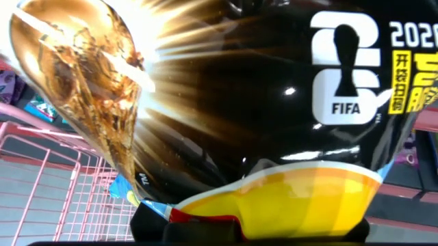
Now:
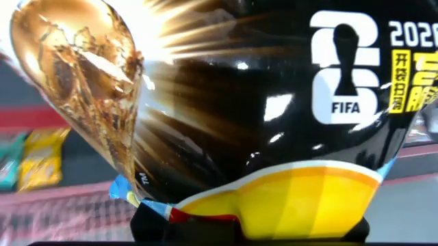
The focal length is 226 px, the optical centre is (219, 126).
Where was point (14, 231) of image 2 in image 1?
[82, 166]
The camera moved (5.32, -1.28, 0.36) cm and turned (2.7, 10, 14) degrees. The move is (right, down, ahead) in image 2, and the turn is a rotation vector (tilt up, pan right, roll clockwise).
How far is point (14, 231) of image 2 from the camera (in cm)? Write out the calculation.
Same point in image 1: (82, 166)
Lens distortion: small
With the camera's turn undone = (82, 166) rotated by (-2.7, -10, -14) degrees = (37, 225)
Parallax in x = 37 - 14 = 23 px
Pixels from centre = 37 - 219 = -182 px
Depth = (focal length * move right - pixels from centre * move ahead) / parallax = (226 * 5.32 - (-182) * 0.36) / 23 = (1202.32 - (-65.52)) / 23 = 1267.84 / 23 = 55.1 cm
